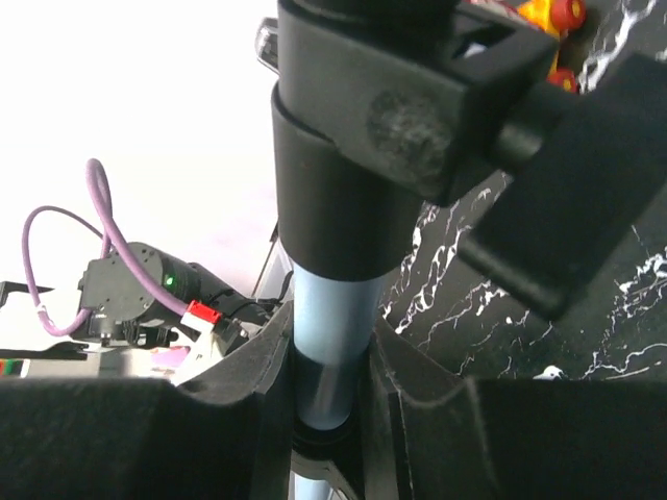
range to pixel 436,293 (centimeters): 44.0
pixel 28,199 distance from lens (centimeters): 68.5
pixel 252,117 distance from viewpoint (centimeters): 71.4
